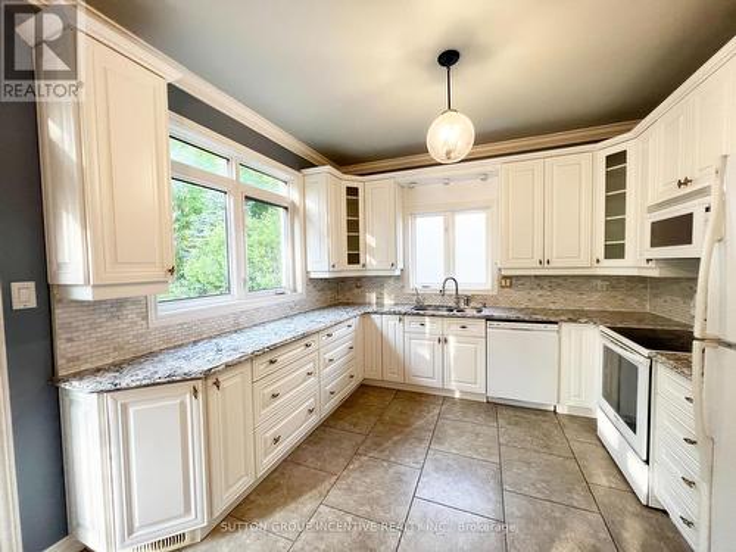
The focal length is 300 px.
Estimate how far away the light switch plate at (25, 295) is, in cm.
136.7
